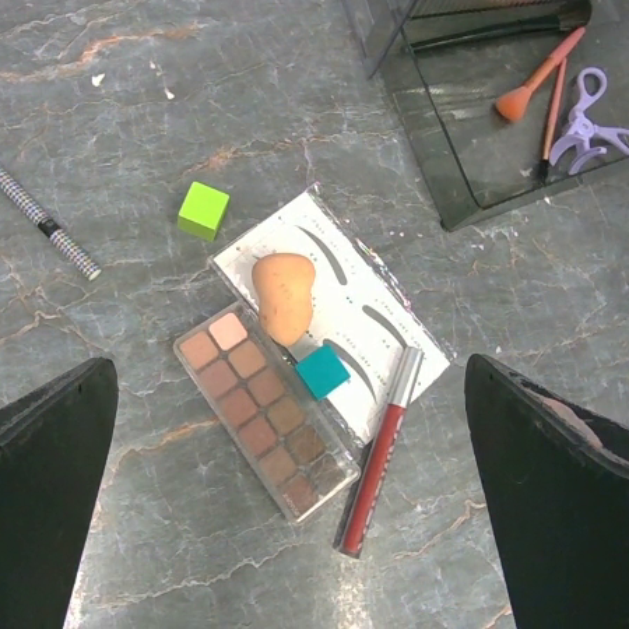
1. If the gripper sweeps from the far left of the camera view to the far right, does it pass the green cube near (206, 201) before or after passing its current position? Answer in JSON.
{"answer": "before"}
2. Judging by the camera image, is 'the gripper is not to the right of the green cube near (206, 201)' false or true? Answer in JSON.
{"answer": "false"}
